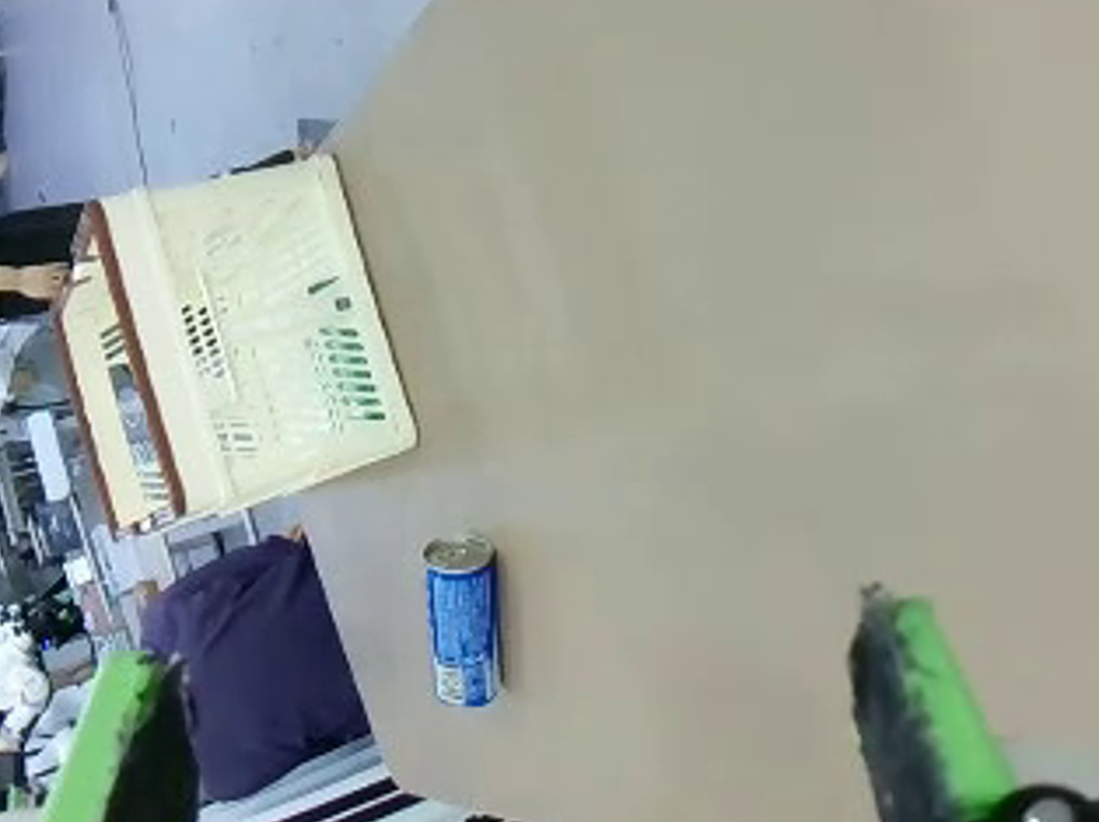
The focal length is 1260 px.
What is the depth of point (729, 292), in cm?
62.6
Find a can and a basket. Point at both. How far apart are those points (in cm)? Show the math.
Can: at (463, 568), depth ≈ 90.5 cm
Basket: at (232, 372), depth ≈ 95.3 cm
Difference in the image plane ≈ 23.0 cm
Depth difference = 95.3 − 90.5 = 4.8 cm
Distance = √(difference in the image plane² + depth difference²) = √(23.0² + 4.8²) = 23.5 cm
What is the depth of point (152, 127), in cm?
539.5
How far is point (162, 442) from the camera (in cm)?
92.2
